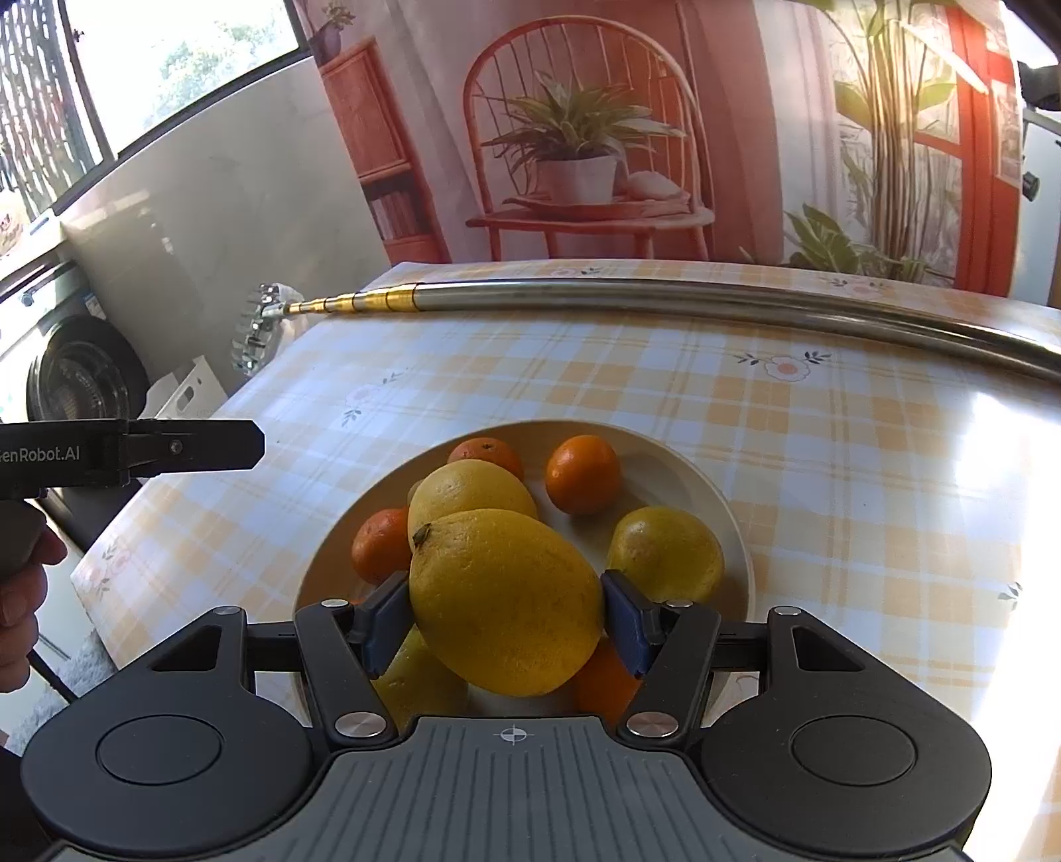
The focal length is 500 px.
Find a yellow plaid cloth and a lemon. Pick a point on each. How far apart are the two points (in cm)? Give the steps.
Yellow plaid cloth: at (889, 483), depth ≈ 19.9 cm
Lemon: at (506, 600), depth ≈ 11.3 cm
Gap across the image ≈ 19.7 cm
Depth gap = 19.9 − 11.3 = 8.6 cm
Total distance = √(gap across the image² + depth gap²) = √(19.7² + 8.6²) = 21.5 cm
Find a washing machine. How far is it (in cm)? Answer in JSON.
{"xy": [101, 384], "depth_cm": 108.9}
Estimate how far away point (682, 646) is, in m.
0.078
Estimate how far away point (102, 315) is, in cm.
107.7
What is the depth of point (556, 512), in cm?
24.2
